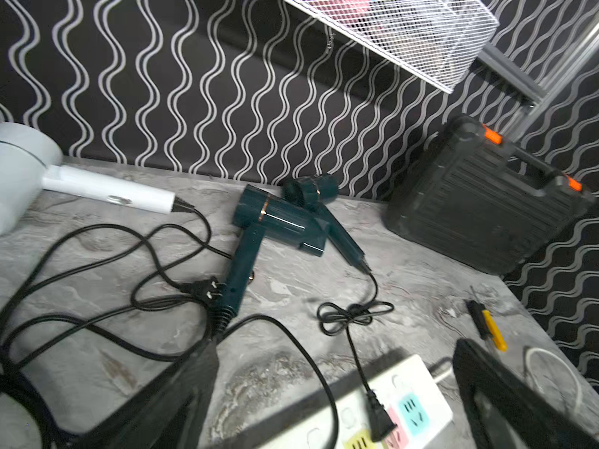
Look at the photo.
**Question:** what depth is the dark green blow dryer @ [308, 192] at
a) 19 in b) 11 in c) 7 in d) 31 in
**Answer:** a) 19 in

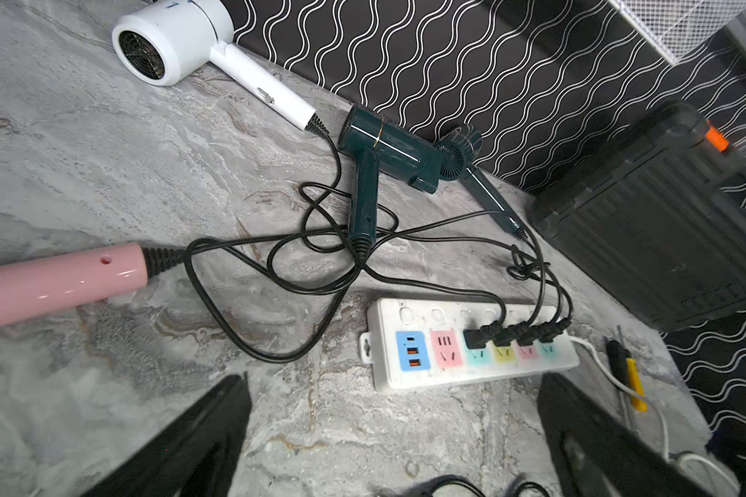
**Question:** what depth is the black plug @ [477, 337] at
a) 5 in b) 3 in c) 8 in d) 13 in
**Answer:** d) 13 in

